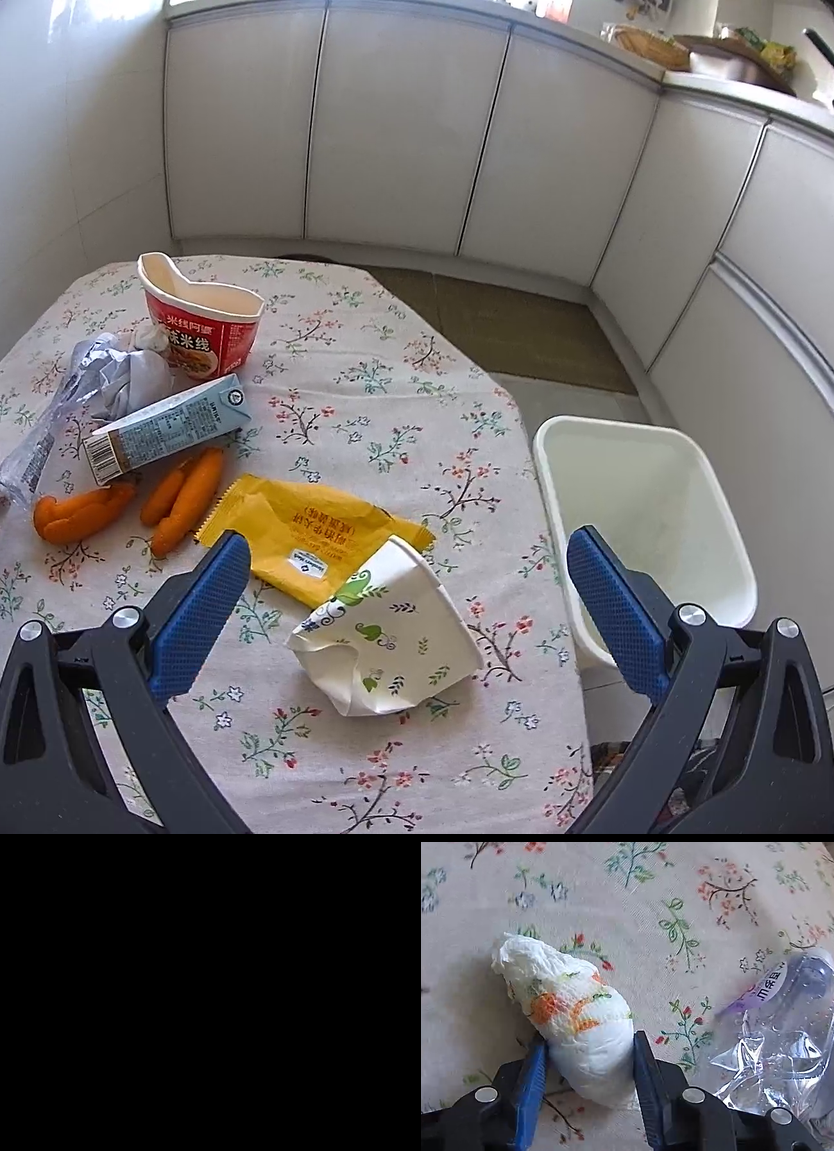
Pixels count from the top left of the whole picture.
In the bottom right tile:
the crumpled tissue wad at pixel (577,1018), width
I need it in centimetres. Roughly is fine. About 3cm
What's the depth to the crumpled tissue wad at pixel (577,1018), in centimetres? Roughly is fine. About 10cm
